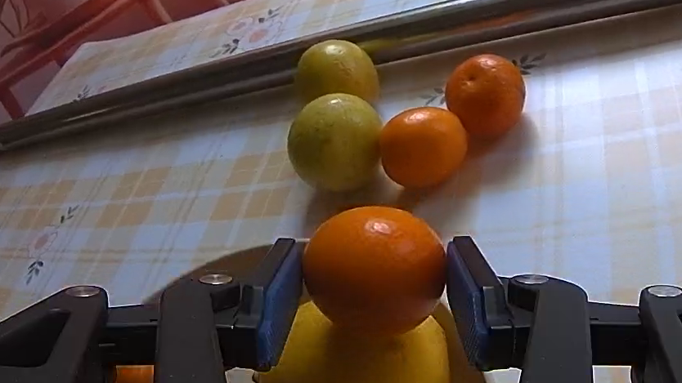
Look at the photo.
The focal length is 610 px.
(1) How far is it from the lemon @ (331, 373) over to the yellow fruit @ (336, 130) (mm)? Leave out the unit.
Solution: 131
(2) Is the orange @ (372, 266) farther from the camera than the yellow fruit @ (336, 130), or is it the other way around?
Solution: yellow fruit
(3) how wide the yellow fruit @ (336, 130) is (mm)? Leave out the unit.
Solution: 44
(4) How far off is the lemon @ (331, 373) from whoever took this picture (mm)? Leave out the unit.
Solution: 171
